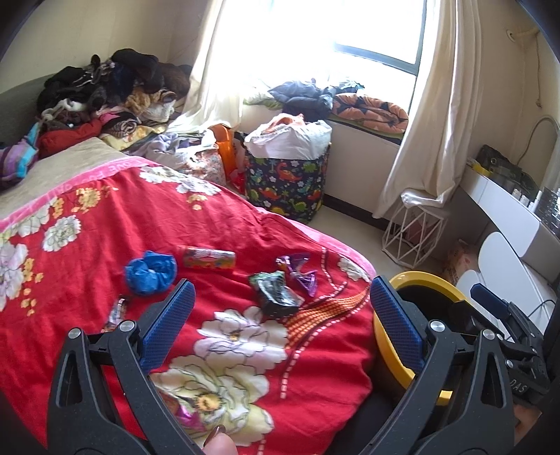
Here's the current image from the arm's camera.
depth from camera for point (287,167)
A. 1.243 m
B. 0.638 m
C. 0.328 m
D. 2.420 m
A
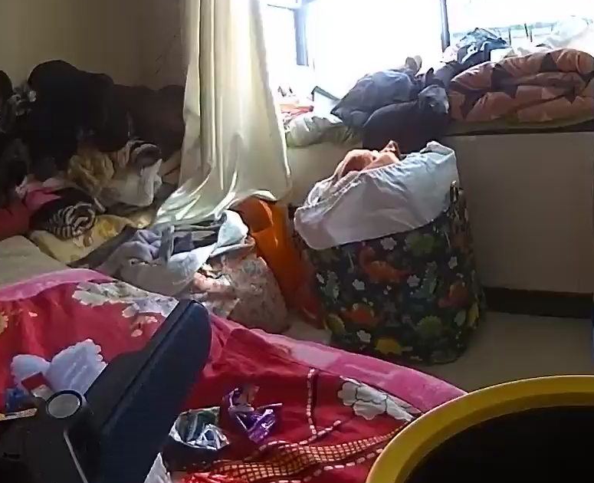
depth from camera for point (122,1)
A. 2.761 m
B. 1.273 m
A
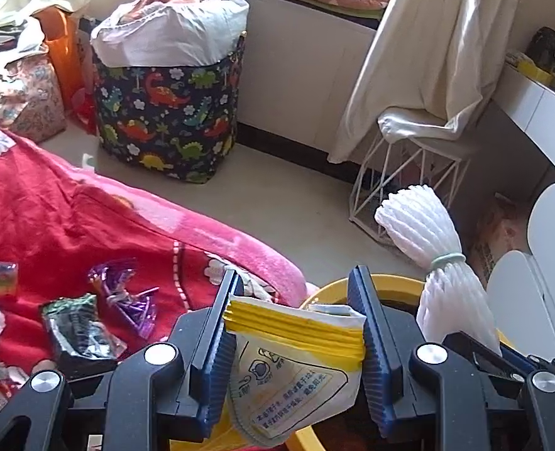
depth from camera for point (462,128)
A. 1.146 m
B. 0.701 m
A
